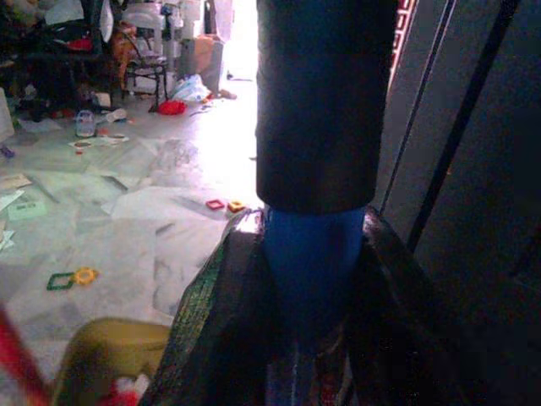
Which is nearer to the camera, would you say: the point at (x=194, y=284) or the point at (x=432, y=51)?
Answer:
point at (x=194, y=284)
Compute the depth of the point at (x=59, y=333) in camera coordinates. I need it in mm. Leave out the unit.
Answer:
895
What is the distance between the camera and the point at (x=479, y=134) (mm)? Leave out the unit.
Answer:
385
In this picture, how far from the camera is the point at (x=455, y=159) (mm)? Leave out the unit.
Answer:
406
Give me the depth of the point at (x=329, y=254). I need it in mm. Leave out the unit.
Answer:
64
How far back from the lens is the point at (x=419, y=76) (mm)? Leave out the unit.
Answer:
374
